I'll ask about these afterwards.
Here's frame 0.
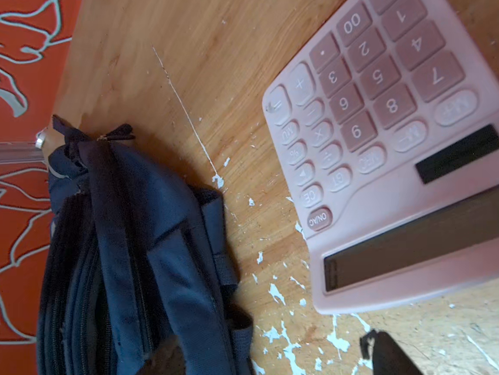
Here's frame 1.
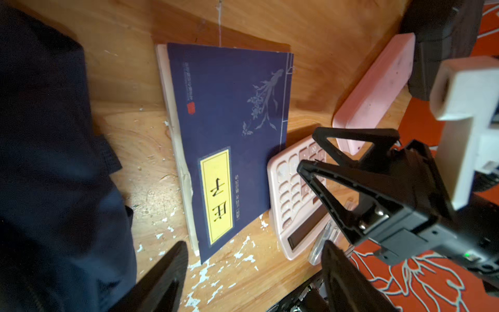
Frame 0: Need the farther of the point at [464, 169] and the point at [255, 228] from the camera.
the point at [255, 228]

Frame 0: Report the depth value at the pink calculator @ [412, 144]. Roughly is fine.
about 130 mm

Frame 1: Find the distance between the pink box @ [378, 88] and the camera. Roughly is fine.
about 275 mm

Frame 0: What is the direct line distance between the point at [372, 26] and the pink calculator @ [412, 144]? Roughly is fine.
about 65 mm

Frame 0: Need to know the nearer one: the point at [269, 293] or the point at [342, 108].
the point at [342, 108]

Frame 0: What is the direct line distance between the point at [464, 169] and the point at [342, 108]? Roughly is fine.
about 71 mm

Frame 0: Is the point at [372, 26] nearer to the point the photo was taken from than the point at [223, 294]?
yep

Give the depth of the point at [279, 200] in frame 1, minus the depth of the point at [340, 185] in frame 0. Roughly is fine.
63 mm

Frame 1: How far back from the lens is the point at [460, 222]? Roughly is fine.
about 113 mm

